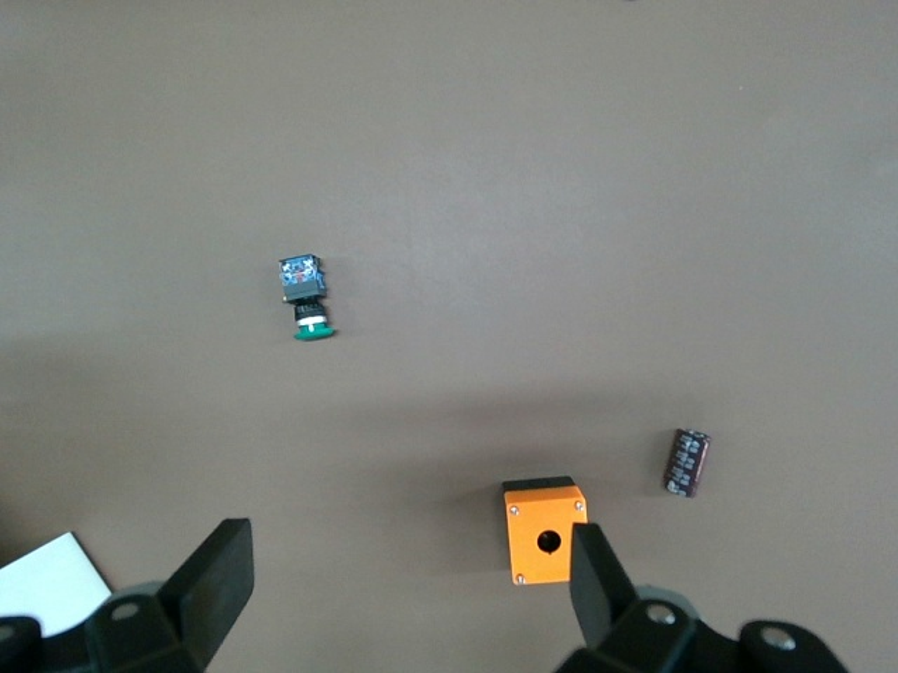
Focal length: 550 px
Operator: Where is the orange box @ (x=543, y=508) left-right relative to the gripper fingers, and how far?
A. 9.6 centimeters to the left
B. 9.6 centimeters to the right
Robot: B.
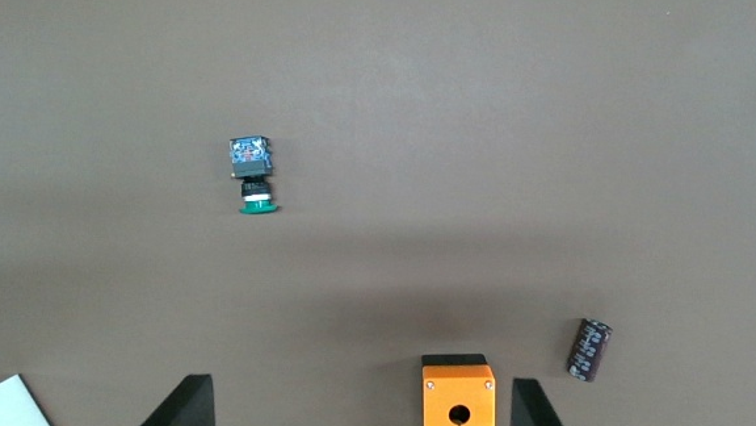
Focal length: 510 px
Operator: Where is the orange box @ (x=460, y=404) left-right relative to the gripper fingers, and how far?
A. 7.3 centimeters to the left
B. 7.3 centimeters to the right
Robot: B.
